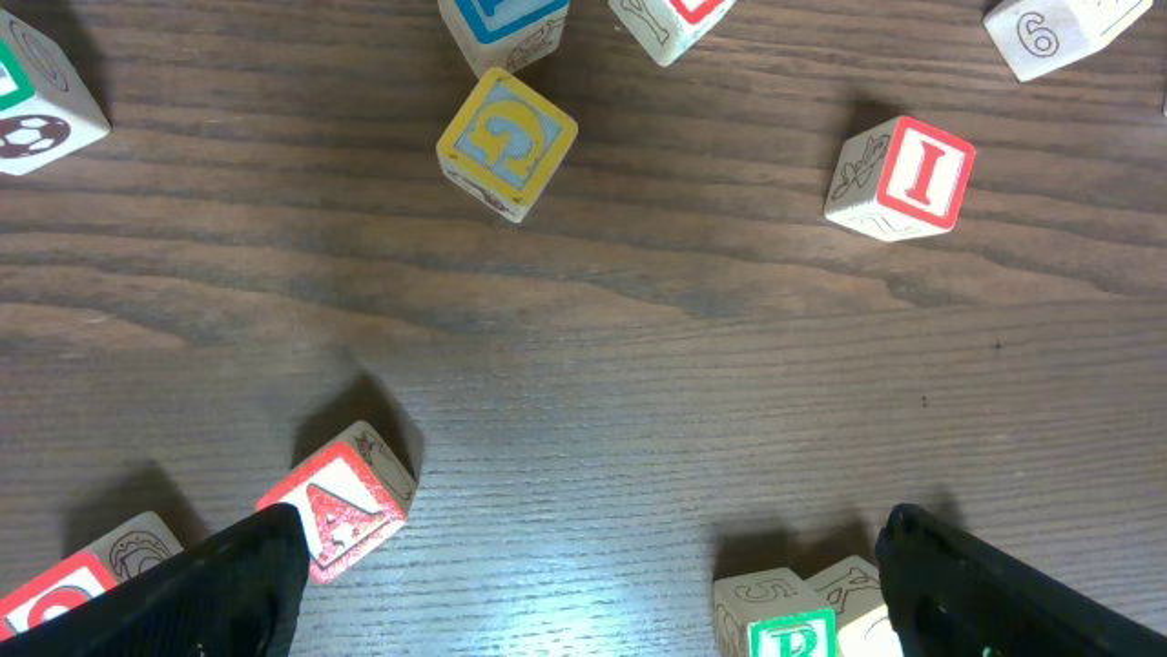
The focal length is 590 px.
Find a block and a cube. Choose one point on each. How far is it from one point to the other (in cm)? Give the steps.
Block: pixel (905, 163), depth ≈ 18.8 cm
Cube: pixel (351, 490), depth ≈ 16.1 cm
Offset across the image ≈ 19.2 cm
Depth offset = 18.8 − 16.1 = 2.7 cm
Straight-line distance = √(offset across the image² + depth offset²) = √(19.2² + 2.7²) = 19.4 cm
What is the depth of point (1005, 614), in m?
0.065
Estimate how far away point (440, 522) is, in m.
0.196
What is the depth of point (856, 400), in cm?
22.1
